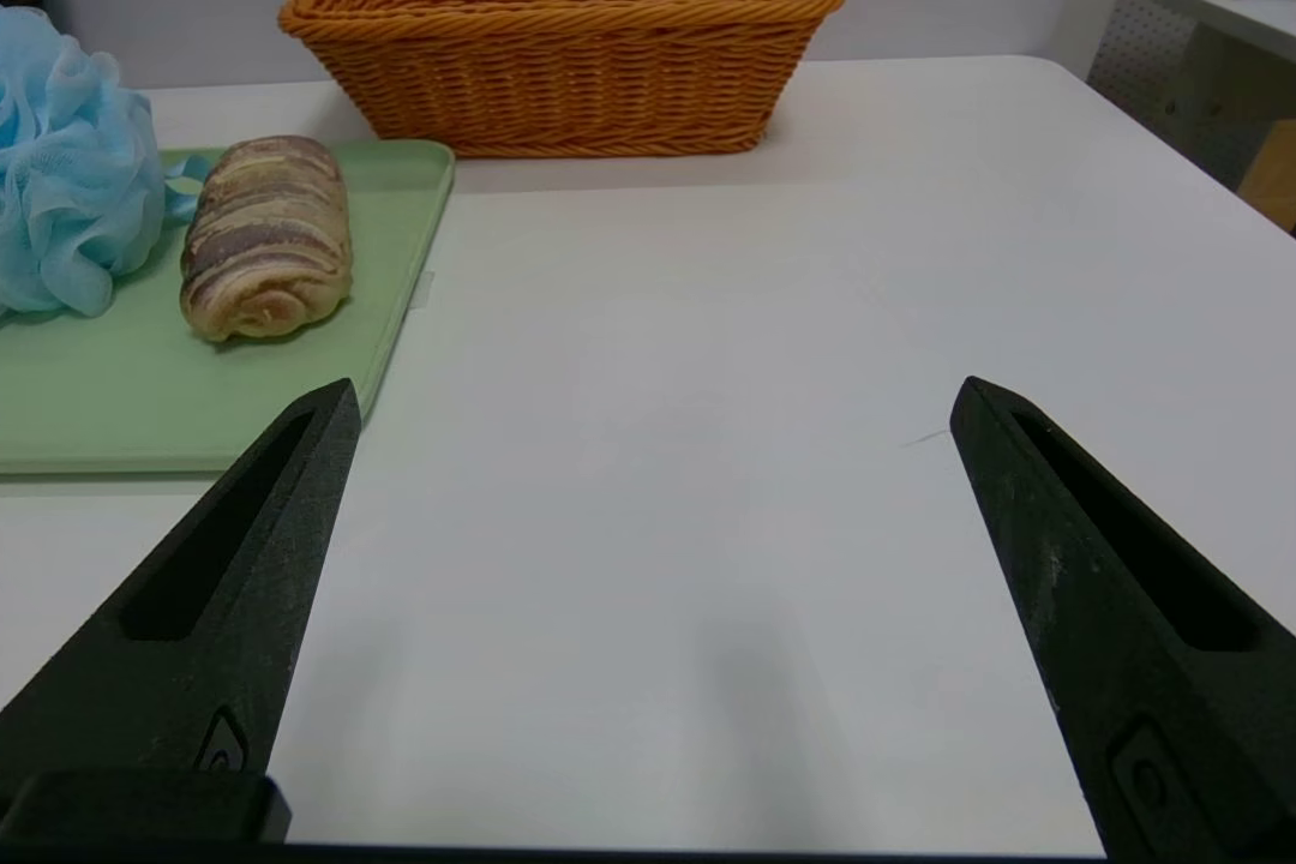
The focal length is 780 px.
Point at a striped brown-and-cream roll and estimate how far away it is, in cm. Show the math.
Position in the image: (268, 262)
Edges: (186, 244), (348, 230)
Size in the image = sqrt((348 - 186)**2 + (244 - 230)**2) = 163 px
True size ~ 6.4 cm
Distance = focal length * true size / size in the image = 780 * 6.4 / 163 = 30.6 cm
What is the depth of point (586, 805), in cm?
17.6
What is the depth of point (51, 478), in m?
0.267
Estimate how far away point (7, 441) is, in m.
0.281
